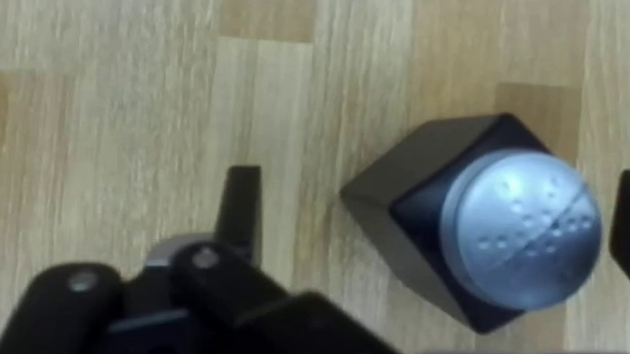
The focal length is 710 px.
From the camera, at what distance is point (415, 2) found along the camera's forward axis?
0.668ft

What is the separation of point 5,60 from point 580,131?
0.165 m

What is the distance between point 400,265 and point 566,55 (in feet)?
0.280

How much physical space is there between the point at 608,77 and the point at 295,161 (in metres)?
0.097

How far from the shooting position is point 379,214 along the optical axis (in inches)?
6.17

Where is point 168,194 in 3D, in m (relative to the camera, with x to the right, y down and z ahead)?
(-0.040, 0.004, 0.197)

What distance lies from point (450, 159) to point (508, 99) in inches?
2.87

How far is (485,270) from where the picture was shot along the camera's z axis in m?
0.130

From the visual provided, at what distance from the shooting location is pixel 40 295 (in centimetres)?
10.7

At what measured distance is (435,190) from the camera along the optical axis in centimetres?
14.1

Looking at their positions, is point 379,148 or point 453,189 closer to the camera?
point 453,189

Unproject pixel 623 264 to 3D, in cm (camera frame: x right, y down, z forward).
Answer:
(6.8, 1.9, 16.0)

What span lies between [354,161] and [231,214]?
0.250 feet

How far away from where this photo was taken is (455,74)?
0.206 metres

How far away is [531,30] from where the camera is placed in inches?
8.22

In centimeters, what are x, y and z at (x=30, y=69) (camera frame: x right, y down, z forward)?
(-7.6, -2.9, 19.0)

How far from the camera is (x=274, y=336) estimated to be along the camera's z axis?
93mm

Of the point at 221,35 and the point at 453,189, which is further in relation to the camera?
the point at 221,35

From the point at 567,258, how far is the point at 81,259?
0.414 feet

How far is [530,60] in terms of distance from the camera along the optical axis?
8.24 inches

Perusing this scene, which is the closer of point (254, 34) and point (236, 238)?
point (236, 238)
